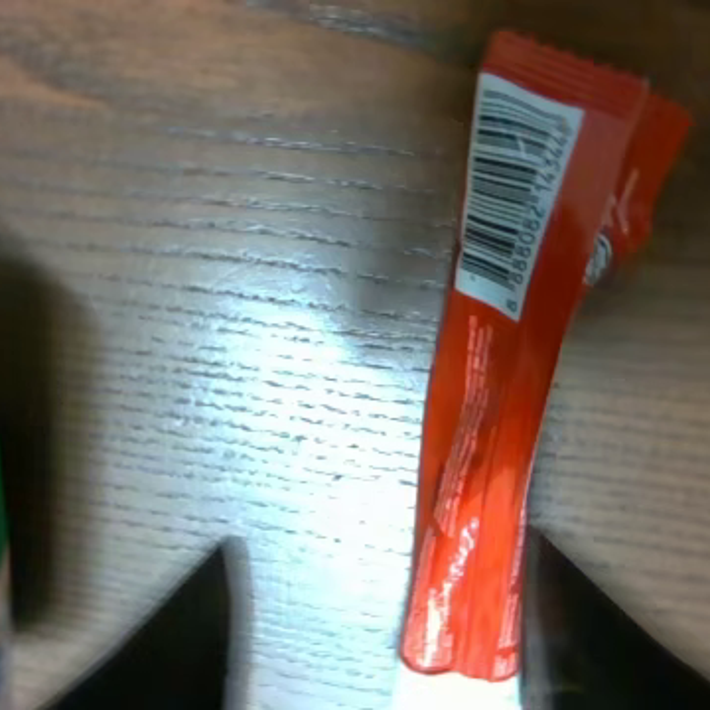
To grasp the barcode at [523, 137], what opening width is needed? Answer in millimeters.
13 mm
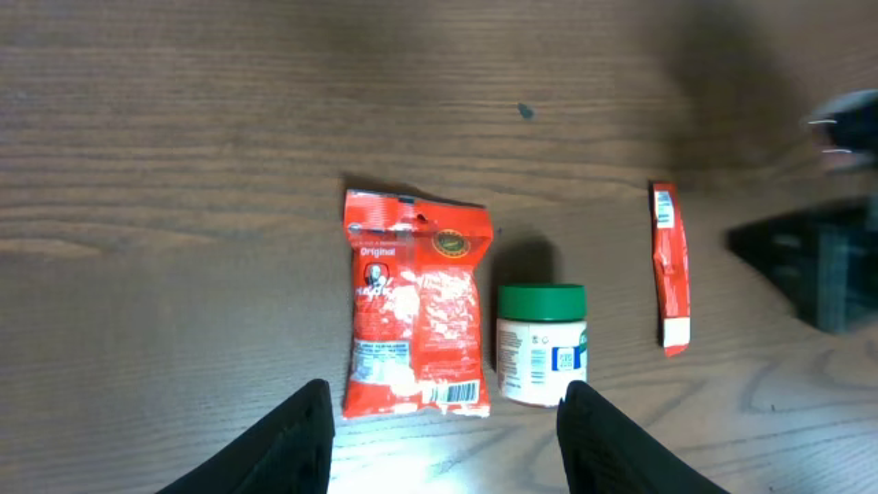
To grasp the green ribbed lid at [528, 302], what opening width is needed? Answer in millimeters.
25 mm
